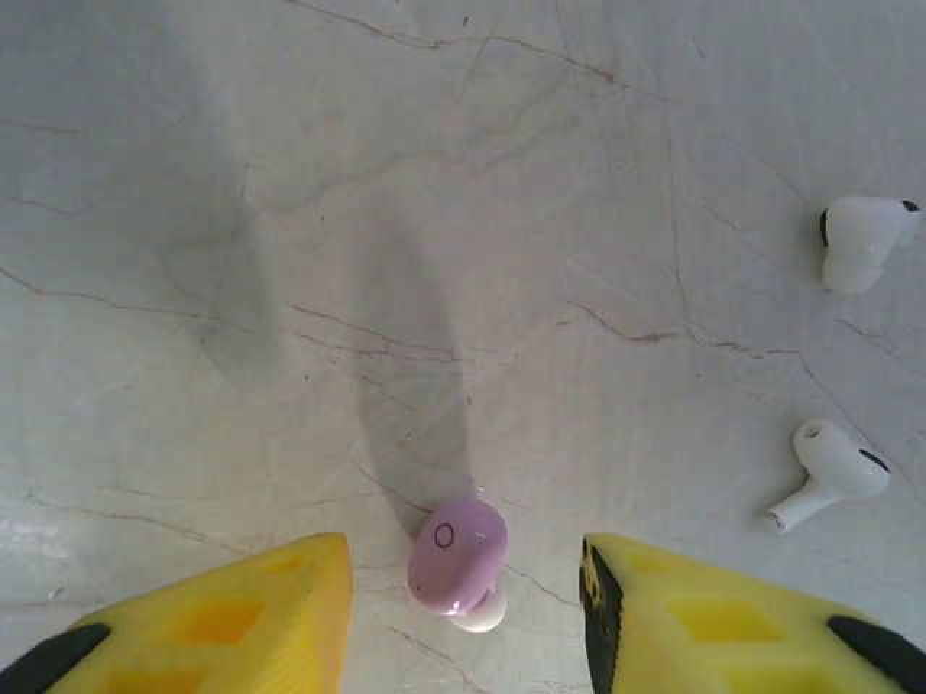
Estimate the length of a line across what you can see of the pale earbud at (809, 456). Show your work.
Real span ≈ 2.1 cm
Edge pixels: (798, 430), (829, 504)
Span in pixels = √((829 − 798)² + (504 − 430)²) = 80 px
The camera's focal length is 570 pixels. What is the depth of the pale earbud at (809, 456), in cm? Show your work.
Depth = focal length × real span ÷ span in pixels = 570 × 2.1 ÷ 80 = 15.0 cm
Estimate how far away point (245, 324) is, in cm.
9.3
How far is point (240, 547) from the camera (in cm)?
9.8
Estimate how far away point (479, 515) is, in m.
0.10
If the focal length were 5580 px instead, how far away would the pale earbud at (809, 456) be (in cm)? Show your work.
Depth = focal length × real span ÷ span in pixels = 5580 × 2.1 ÷ 80 = 146.5 cm
